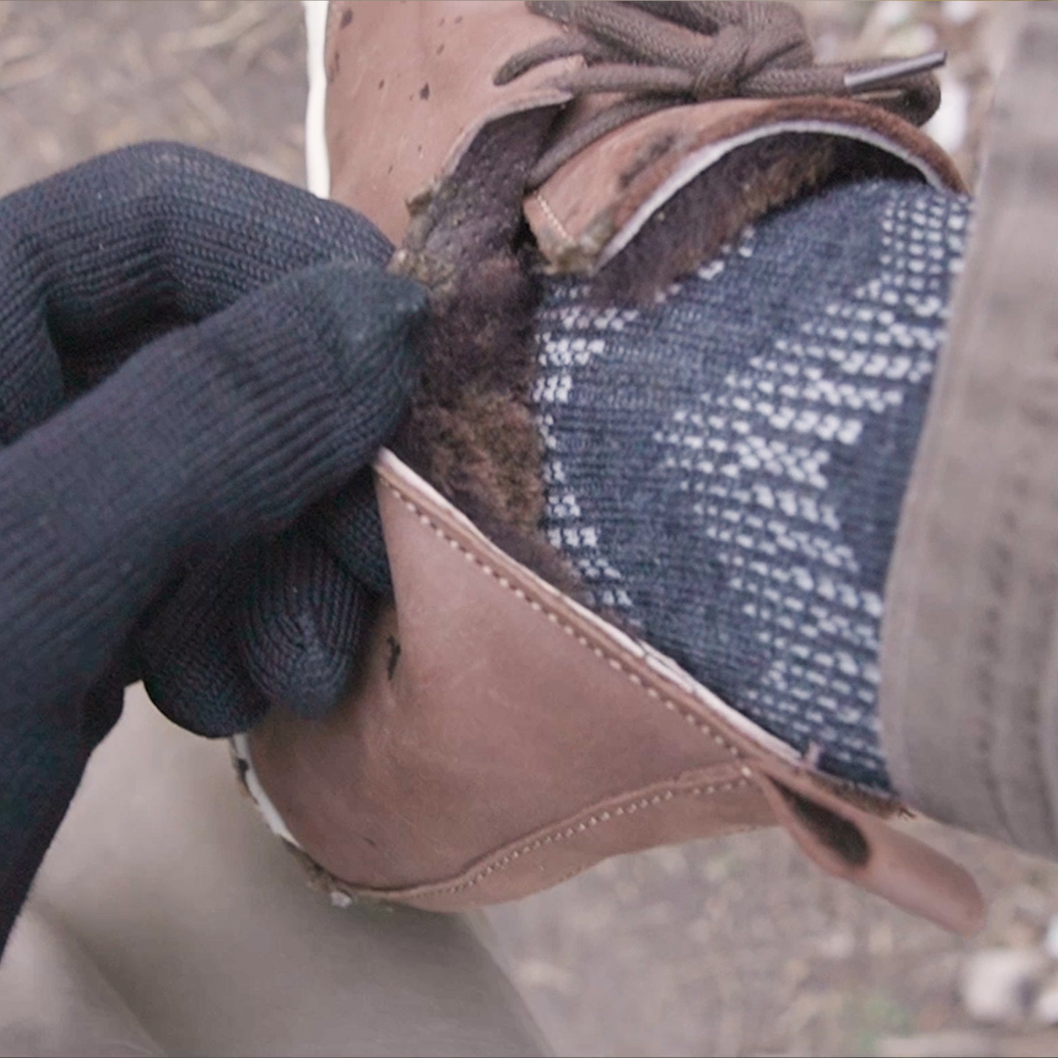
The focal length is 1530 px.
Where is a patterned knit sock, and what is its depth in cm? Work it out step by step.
Pixel: (759, 453)
Edges: (719, 690), (798, 204)
Apparent size = √((798 - 719)² + (690 - 204)²) = 492 px
Real size ≈ 8.2 cm
Distance = focal length · real size / apparent size = 1530 · 8.2 / 492 = 25.5 cm
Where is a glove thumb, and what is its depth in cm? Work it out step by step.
Pixel: (226, 422)
Edges: (42, 520), (422, 310)
Apparent size = √((422 - 42)² + (520 - 310)²) = 434 px
Real size ≈ 7.1 cm
Distance = focal length · real size / apparent size = 1530 · 7.1 / 434 = 25.0 cm
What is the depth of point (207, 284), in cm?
28.2
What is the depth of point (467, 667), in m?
0.26
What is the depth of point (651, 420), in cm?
26.7
